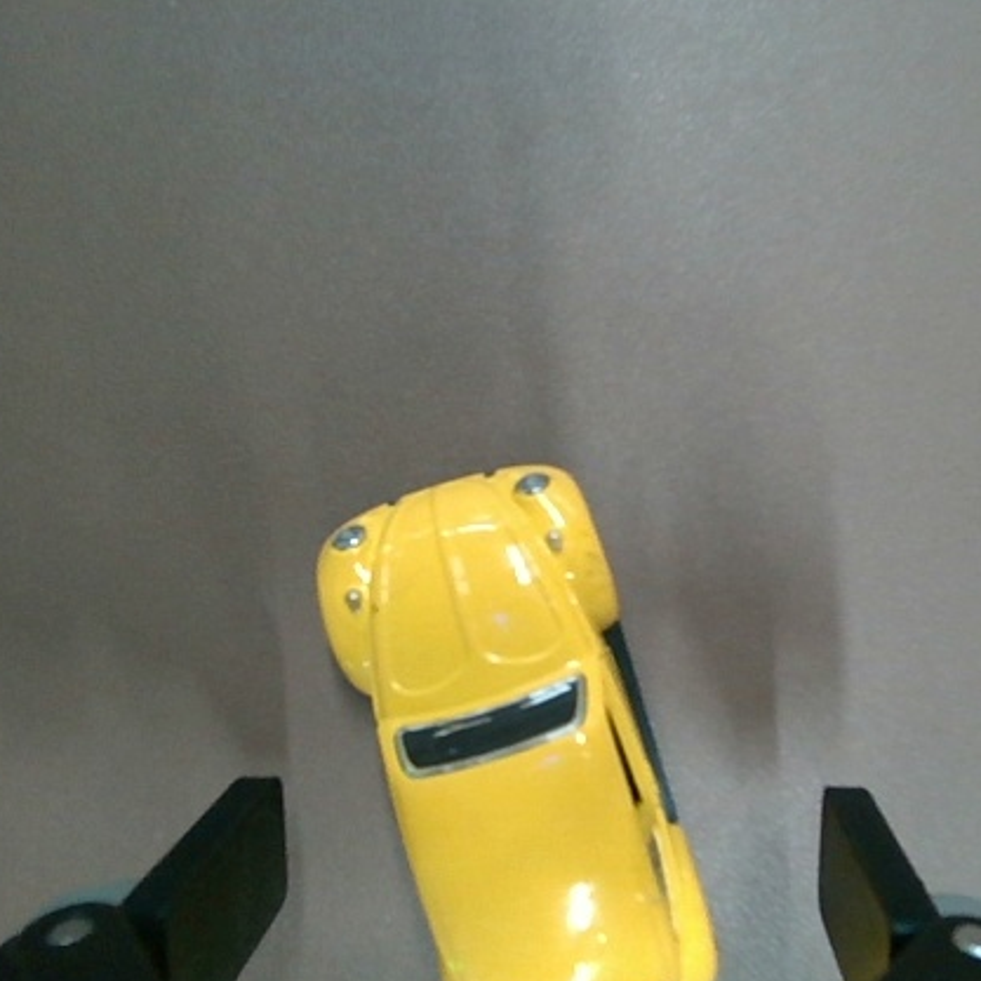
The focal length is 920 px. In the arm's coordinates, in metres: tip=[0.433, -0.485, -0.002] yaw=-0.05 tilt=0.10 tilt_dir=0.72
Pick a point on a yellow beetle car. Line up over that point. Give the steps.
Yellow beetle car: pixel (514, 751)
Where the gripper would land: (554, 837)
Gap right in the image ≈ -0.006 m
Gap up in the image ≈ 0.024 m
Image right, in the arm's axes = (cos(yaw), sin(yaw)) = (cos(-0.05), sin(-0.05)) = (0.999, -0.050)
Image up, in the arm's axes = (-sin(yaw), cos(yaw)) = (0.050, 0.999)
Move = gap right × image right + gap up × image up = -0.006 × (0.999, -0.050) + 0.024 × (0.050, 0.999) = (-0.005, 0.024) m
Target = tip + move = (0.433, -0.485) + (-0.005, 0.024) = (0.428, -0.461) m
Distance to move = √((-0.005)² + 0.024²) = 0.025 m
Lined up before moving (within 0.02 m)? 0.025 ≥ 0.02, so no
